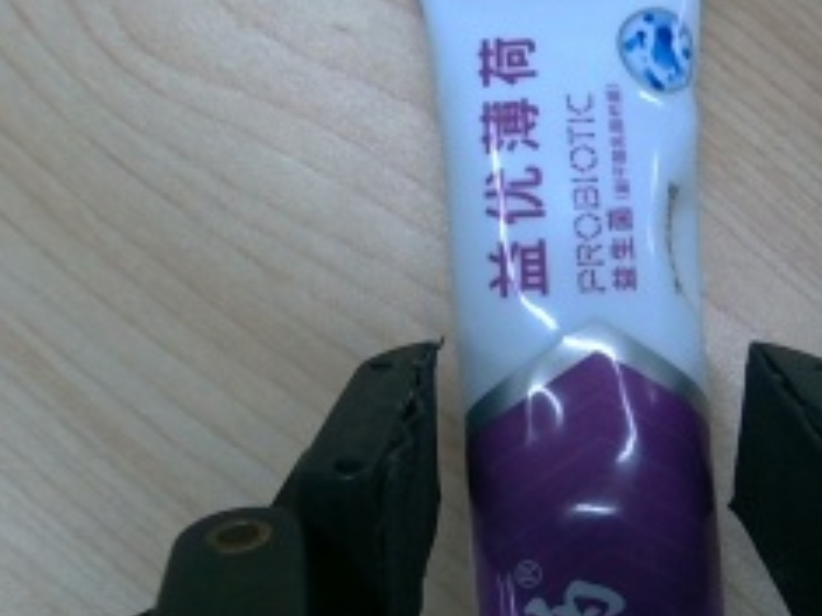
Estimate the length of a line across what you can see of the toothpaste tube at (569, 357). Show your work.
Actual size ≈ 3.3 cm
Endpoints: (464, 361), (702, 354)
Size in the image = √((702 − 464)² + (361 − 354)²) = 238 px
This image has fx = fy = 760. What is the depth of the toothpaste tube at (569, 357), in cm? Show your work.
Distance = focal length × actual size ÷ size in the image = 760 × 3.3 ÷ 238 = 10.5 cm
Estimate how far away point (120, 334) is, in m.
0.121
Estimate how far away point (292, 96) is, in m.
0.123
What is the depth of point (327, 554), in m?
0.071
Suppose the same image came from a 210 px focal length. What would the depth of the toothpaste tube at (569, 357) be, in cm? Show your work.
Distance = focal length × actual size ÷ size in the image = 210 × 3.3 ÷ 238 = 2.9 cm
